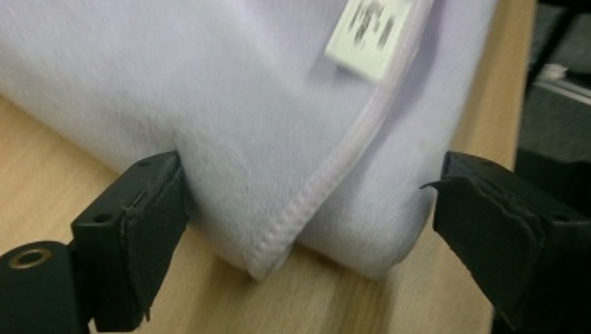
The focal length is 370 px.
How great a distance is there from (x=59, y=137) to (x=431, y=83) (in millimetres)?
132

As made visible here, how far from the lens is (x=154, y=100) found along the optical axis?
0.093 m

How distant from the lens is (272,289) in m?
0.117

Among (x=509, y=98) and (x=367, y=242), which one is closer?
(x=367, y=242)

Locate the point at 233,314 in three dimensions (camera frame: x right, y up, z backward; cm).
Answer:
(-1.9, -4.6, -11.2)

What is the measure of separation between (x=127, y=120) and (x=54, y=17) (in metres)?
0.036

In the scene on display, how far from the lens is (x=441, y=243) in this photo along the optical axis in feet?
0.428

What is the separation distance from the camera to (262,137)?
9.0 centimetres

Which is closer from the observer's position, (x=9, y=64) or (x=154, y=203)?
(x=154, y=203)

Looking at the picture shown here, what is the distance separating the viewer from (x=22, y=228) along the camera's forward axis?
0.384ft

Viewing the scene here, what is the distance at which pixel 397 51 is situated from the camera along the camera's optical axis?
0.311 ft

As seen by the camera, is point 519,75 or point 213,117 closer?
point 213,117

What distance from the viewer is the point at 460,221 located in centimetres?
8.4

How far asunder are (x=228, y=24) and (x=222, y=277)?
7.7cm

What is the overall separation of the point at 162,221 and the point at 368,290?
7.4 cm

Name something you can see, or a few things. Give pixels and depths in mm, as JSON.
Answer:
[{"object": "white label", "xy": [370, 26], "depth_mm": 97}]

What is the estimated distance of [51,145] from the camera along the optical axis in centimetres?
13.2

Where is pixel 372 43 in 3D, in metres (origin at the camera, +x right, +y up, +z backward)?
(0.019, 0.032, -0.095)
